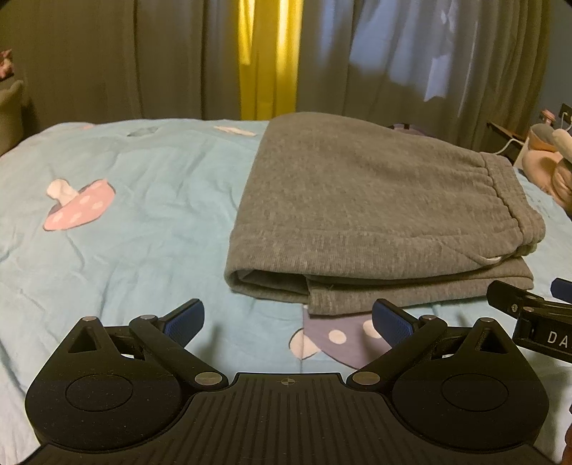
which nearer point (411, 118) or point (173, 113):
point (173, 113)
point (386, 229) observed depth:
19 cm
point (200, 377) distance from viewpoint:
6 cm
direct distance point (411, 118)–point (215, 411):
129 cm
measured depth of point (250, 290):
19 cm
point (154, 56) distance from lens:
72 cm
